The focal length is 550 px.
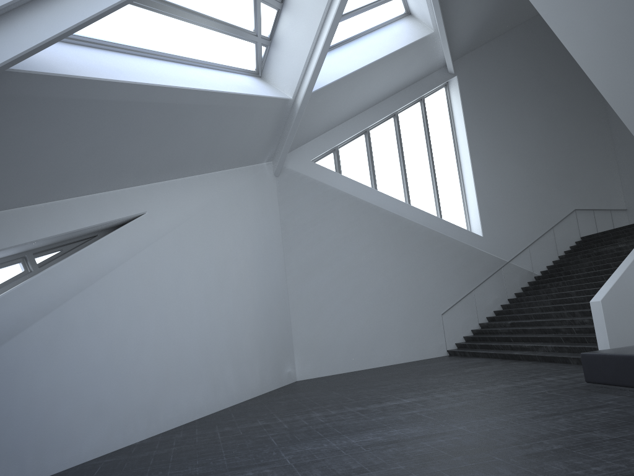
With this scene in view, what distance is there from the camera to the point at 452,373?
483 inches

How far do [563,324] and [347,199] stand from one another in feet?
22.1

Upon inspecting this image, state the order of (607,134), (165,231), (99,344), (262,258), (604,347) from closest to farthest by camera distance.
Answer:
(99,344) → (165,231) → (604,347) → (262,258) → (607,134)

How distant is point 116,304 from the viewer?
8.22 meters

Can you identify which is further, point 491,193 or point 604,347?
point 491,193

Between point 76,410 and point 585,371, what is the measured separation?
23.6 ft

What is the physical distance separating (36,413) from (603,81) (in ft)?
42.2

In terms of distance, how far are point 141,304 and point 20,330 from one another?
7.75ft

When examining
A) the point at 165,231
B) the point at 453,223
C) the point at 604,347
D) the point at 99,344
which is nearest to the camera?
the point at 99,344

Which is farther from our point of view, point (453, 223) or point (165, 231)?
point (453, 223)

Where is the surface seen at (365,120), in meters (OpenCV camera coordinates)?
(1.53, -3.68, 17.23)

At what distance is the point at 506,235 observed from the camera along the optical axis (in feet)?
63.3

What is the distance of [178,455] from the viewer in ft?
22.7

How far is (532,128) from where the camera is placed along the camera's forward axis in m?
21.1

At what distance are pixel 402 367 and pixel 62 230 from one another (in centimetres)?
1004

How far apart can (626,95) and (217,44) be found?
30.1ft

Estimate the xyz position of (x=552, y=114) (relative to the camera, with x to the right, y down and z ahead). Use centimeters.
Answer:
(938, -490, 2187)

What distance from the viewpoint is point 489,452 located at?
5.45m

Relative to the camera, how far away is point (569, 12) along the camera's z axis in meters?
11.2

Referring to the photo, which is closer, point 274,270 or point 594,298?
point 594,298

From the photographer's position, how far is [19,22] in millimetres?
5291

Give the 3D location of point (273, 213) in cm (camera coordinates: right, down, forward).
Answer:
(-117, -66, 1474)

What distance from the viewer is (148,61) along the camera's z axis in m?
9.13
